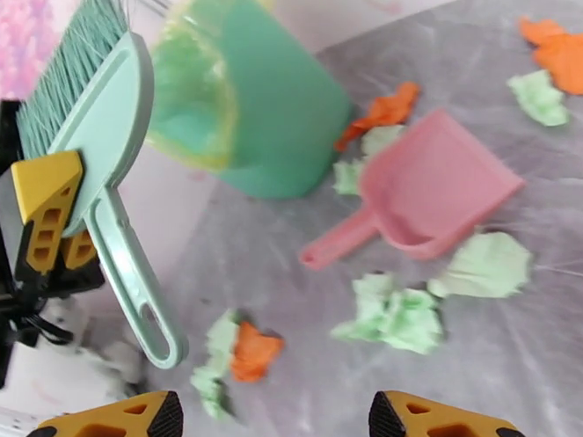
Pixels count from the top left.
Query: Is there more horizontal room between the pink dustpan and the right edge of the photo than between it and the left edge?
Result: no
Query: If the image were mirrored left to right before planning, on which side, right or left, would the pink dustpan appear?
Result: left
